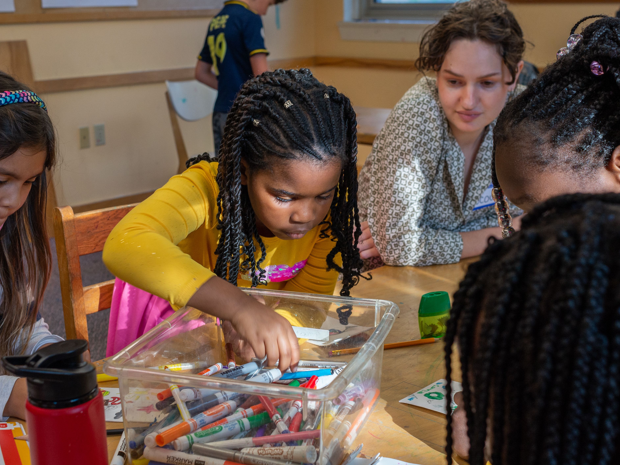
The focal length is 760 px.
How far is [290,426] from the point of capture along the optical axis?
2.69 feet

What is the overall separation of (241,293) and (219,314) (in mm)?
42

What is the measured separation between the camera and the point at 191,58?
4.71 metres

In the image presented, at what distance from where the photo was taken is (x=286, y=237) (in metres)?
1.37

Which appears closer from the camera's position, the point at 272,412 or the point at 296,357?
the point at 272,412

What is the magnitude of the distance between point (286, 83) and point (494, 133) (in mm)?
362

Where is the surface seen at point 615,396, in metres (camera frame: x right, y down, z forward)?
(0.21, 0.11, 0.53)

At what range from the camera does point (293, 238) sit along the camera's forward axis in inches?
53.6

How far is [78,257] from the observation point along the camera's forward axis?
4.80ft

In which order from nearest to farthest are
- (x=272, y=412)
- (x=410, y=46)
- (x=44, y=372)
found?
(x=44, y=372) → (x=272, y=412) → (x=410, y=46)

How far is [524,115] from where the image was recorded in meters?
1.15

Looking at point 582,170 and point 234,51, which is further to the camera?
point 234,51

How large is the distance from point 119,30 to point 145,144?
2.25ft

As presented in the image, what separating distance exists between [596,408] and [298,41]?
202 inches

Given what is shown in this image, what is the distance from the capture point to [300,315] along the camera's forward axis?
1.12 metres

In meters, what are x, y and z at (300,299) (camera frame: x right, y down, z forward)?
(-0.01, 0.10, 1.13)

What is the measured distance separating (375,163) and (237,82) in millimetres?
2233

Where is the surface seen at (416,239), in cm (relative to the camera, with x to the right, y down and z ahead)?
(24, 2, 177)

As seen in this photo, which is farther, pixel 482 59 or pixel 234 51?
pixel 234 51

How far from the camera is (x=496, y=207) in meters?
1.46

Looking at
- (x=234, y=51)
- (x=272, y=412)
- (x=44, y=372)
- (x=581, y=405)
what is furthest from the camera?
(x=234, y=51)

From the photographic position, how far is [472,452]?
0.64 metres

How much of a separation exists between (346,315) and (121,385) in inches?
14.1
